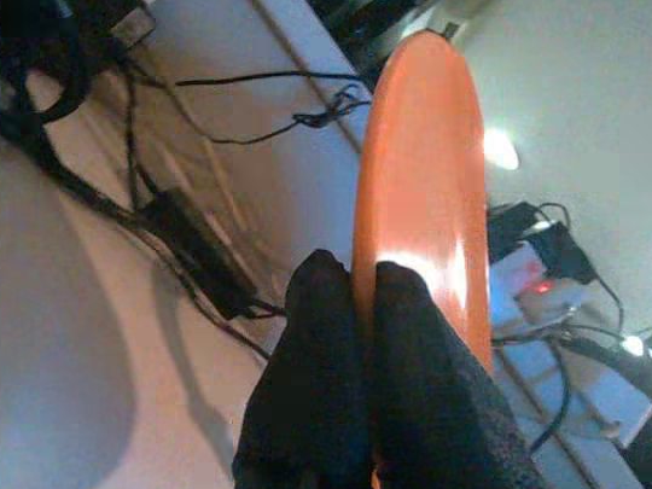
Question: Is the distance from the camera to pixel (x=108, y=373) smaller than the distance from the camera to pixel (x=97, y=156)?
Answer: Yes.

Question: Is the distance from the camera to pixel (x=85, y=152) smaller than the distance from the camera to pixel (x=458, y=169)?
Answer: No.

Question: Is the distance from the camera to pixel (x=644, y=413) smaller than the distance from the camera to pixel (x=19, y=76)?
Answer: No.

